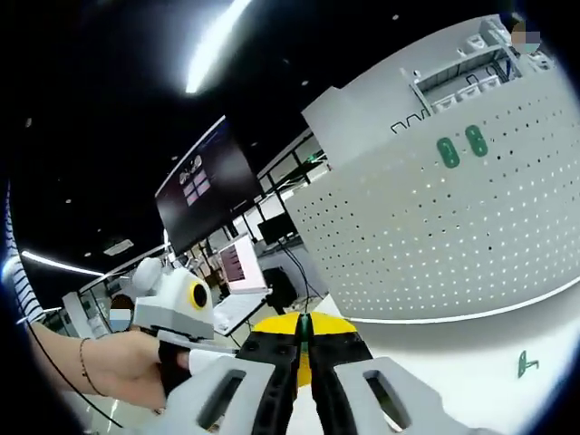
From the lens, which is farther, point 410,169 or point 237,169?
point 237,169

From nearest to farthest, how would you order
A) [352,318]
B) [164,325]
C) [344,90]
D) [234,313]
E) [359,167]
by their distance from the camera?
1. [164,325]
2. [359,167]
3. [352,318]
4. [234,313]
5. [344,90]

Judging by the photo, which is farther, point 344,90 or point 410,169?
point 344,90

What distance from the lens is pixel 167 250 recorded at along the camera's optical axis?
15.169ft

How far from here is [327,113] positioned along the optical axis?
8.680 feet

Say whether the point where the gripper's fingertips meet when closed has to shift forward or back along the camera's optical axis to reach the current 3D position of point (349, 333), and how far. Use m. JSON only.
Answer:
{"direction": "back", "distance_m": 0.052}

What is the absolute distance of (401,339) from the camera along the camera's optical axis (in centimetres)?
31.1

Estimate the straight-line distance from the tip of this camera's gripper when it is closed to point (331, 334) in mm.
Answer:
51

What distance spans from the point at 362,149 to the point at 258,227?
1956 millimetres

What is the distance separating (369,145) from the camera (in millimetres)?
2459

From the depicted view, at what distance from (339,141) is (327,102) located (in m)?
0.691

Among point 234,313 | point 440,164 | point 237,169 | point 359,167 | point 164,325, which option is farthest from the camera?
point 234,313

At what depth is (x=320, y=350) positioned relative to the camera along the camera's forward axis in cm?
6.4

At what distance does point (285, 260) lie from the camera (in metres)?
2.574

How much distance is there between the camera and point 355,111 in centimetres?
239.0

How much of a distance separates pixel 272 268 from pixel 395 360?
2.534m

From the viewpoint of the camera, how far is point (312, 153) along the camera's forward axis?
3926 millimetres

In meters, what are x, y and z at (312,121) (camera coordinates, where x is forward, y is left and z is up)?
(2.836, -0.182, 1.652)

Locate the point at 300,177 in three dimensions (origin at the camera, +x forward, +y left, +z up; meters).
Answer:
(4.375, 0.015, 1.057)

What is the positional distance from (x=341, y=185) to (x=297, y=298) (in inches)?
99.88

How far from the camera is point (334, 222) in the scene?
0.392m

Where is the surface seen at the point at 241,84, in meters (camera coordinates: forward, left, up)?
(1.918, 0.768, 1.780)

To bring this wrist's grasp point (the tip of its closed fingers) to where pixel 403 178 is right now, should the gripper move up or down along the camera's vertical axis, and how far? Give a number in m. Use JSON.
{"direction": "up", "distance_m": 0.124}

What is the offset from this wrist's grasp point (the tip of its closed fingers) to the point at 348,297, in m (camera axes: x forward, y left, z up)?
(0.320, -0.108, -0.134)

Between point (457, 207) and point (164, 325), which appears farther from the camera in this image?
point (457, 207)

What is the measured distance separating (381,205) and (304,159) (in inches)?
159.36

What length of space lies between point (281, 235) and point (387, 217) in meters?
2.866
